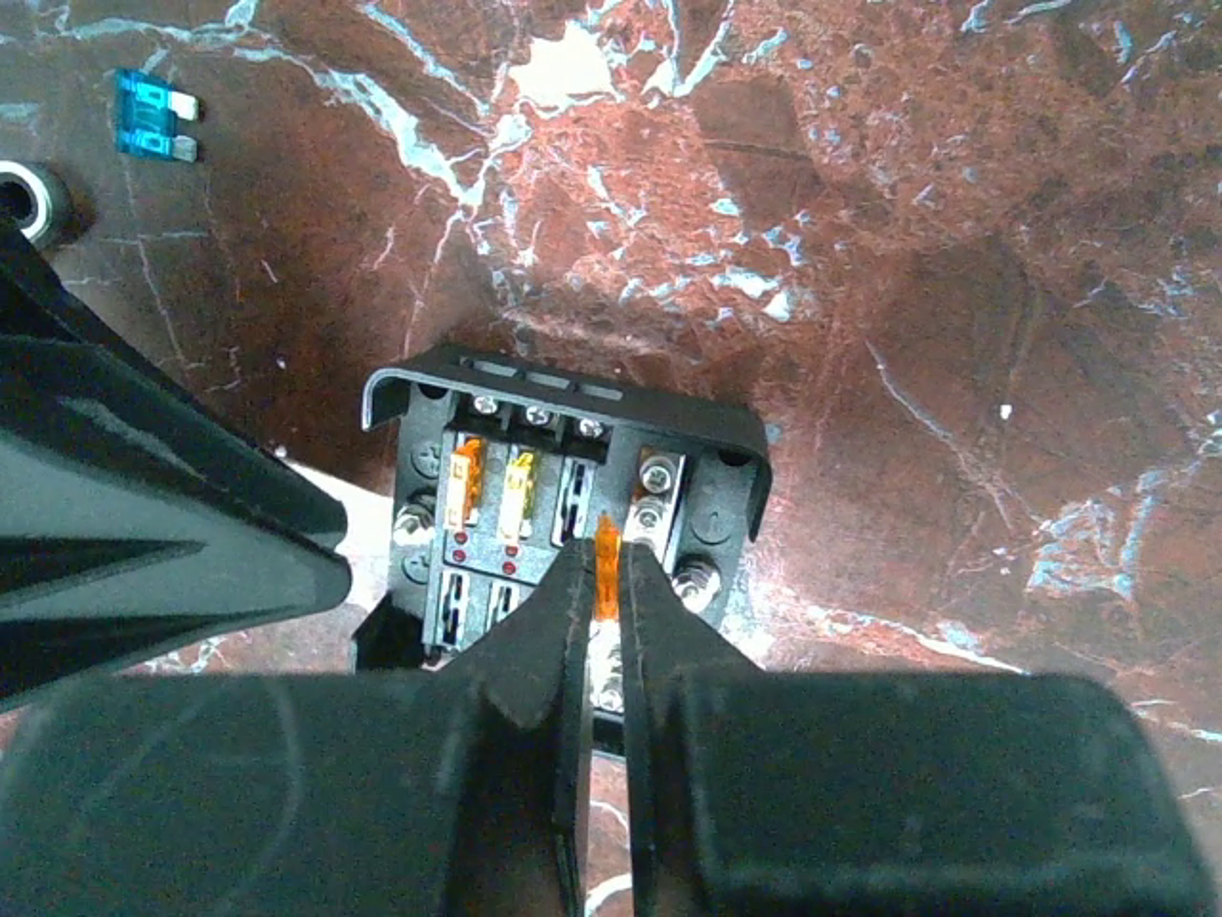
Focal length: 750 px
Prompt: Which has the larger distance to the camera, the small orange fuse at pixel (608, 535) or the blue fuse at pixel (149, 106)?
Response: The blue fuse, by depth.

